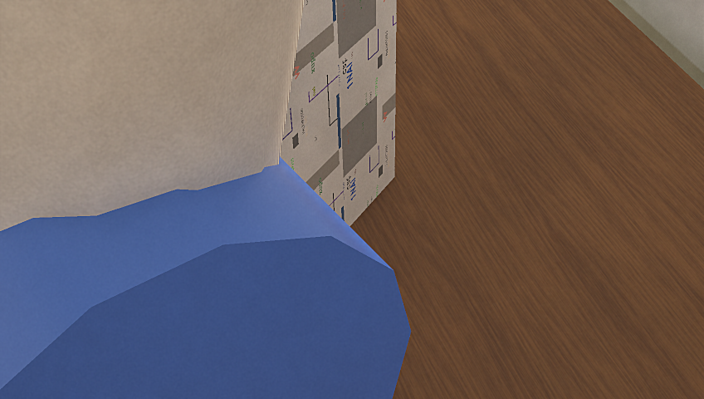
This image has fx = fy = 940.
I'd like the distance from the camera to the spot at pixel <31, 58>.
Close to 14.3 centimetres.
Quick one: how much further out is the spot at pixel <491, 332> than the spot at pixel <221, 103>?
Depth difference is 26.4 centimetres.
Is the spot at pixel <588, 353> further back in the scene than the spot at pixel <364, 291>?
Yes
